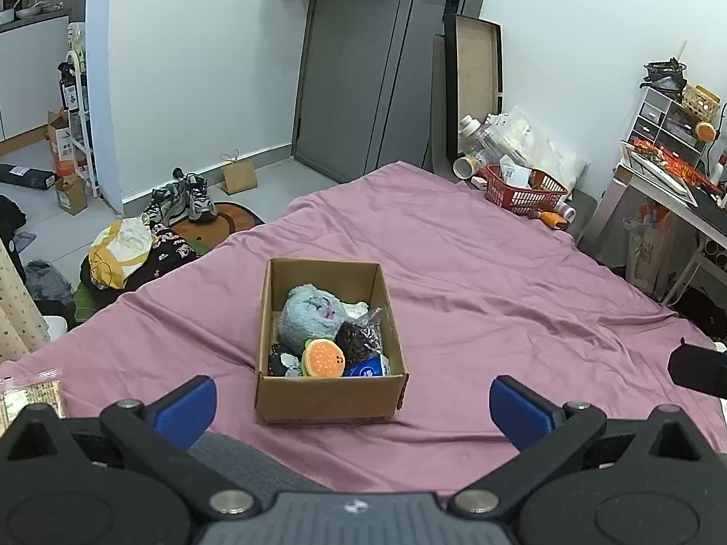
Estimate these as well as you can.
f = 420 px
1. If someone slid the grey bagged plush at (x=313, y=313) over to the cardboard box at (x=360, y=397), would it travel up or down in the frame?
down
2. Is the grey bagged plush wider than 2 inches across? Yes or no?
yes
